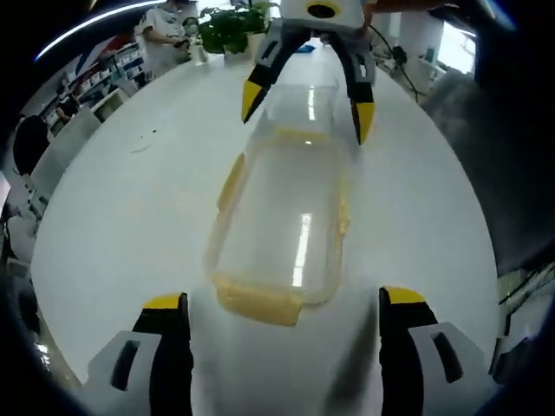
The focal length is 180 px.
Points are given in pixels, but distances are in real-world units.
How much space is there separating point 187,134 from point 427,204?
35.3cm

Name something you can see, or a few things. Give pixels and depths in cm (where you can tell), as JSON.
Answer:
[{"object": "round white worktop", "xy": [130, 200], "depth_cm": 18.5}, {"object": "clear plastic food container", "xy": [286, 220]}, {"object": "flat yellow latch", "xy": [257, 305], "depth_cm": 12.0}]

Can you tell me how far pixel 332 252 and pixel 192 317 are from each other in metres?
0.129

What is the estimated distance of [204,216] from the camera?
168 millimetres

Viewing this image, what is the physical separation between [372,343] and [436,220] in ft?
0.489

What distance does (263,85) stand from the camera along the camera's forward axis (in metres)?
0.164

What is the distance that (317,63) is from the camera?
1.539ft

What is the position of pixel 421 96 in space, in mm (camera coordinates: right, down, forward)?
(2640, -2128, 2269)

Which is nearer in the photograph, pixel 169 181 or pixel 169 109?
pixel 169 181

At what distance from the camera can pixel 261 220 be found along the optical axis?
163 mm

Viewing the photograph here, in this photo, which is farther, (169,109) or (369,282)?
(169,109)

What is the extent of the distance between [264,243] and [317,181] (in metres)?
0.083

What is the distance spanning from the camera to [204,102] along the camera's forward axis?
1.038ft

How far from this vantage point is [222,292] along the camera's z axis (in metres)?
0.125

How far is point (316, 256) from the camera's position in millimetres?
144

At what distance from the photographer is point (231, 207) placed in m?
0.172

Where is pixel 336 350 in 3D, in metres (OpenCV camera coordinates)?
(0.040, 0.107, 0.102)

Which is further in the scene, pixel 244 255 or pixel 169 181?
pixel 169 181
